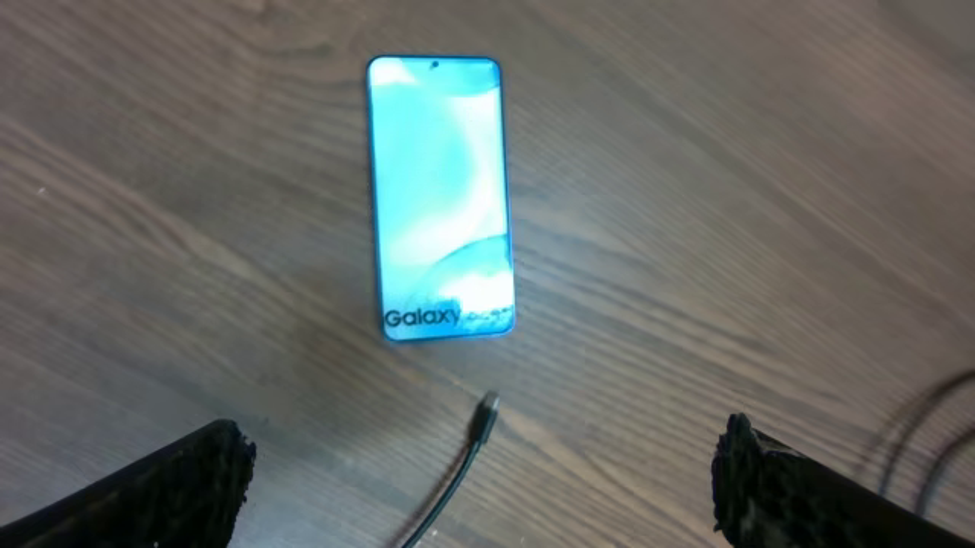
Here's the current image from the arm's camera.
Query: L/R offset to the phone at (445, 267) from the tips?
(A) left by 1 inch
(B) right by 1 inch
Result: (A) left by 1 inch
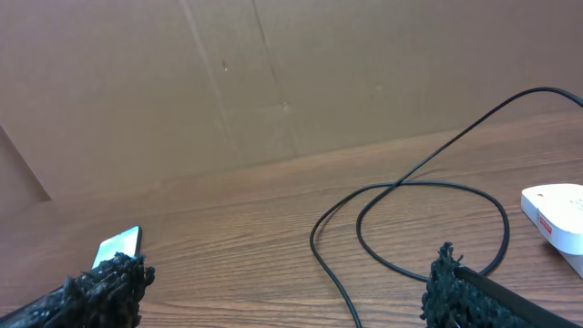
Query: L/R offset to the white plug at (551, 201) from the tips?
(A) right by 10 inches
(B) left by 10 inches
Result: (A) right by 10 inches
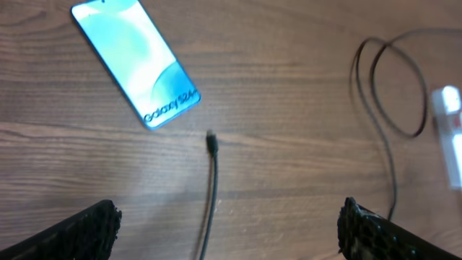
Query: L/R offset to the phone at (138, 58) from the tips?
(A) left by 4 inches
(B) right by 4 inches
Result: (A) left by 4 inches
